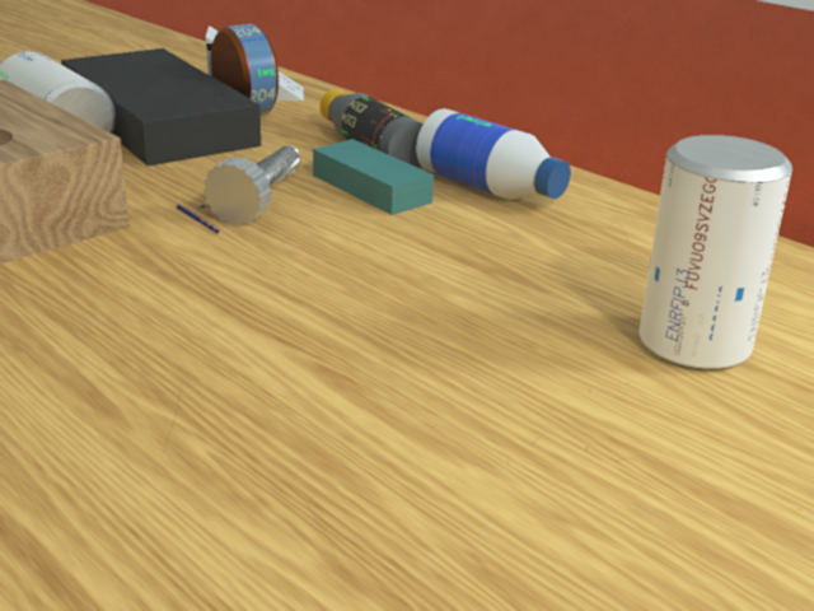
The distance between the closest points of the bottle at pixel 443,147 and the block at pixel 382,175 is 0.025 m.
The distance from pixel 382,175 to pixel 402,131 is 0.069 m.
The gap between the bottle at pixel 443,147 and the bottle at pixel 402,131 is 0.007 m.
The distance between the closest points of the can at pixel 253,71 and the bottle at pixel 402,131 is 0.043 m.
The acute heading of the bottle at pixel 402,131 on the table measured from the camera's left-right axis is 58 degrees.
